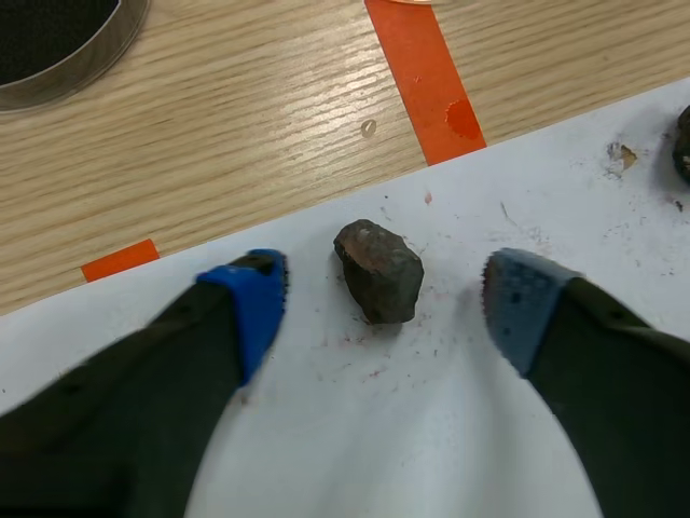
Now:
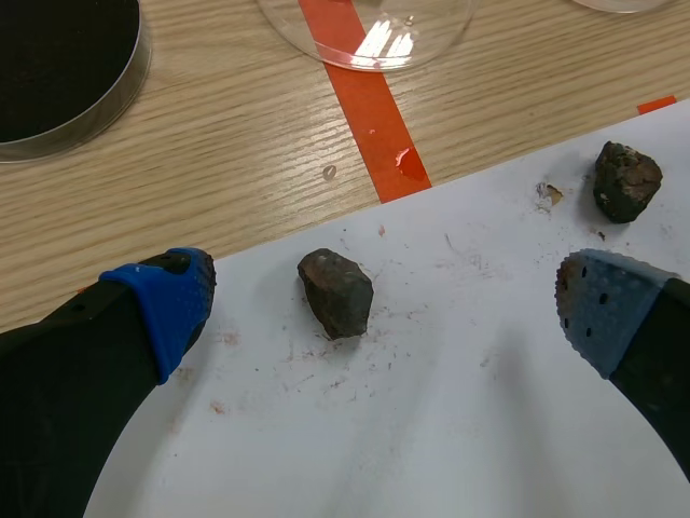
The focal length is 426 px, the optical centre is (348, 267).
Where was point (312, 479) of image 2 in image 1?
[349, 476]
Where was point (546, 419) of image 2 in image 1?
hidden
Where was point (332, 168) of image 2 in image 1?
[371, 123]
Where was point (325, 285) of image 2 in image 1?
[370, 266]
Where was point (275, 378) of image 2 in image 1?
[308, 366]
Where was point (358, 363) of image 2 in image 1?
[400, 349]
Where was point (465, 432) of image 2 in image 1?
[516, 425]
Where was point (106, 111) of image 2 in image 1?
[103, 51]
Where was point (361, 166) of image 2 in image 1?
[405, 121]
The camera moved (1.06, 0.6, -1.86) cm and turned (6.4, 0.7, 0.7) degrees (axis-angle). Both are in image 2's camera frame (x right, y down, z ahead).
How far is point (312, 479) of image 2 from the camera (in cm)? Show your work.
Match in image 1: (349, 476)
Lens distortion: small
Corrected for the turn = (349, 476) rotated by (-6.4, -0.7, -0.7) degrees = (347, 539)
Parallax in y = 539 - 479 = 60 px
Pixels from centre = 539 - 267 = 272 px
Depth = (focal length * move down - pixels from centre * move ahead) / parallax = (426 * 0.6 - 272 * (-1.86)) / 60 = (255.6 - (-505.92)) / 60 = 761.52 / 60 = 12.7 cm
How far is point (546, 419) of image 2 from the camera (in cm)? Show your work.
Match in image 1: hidden, so can't triangulate
Estimated depth: about 14.0 cm
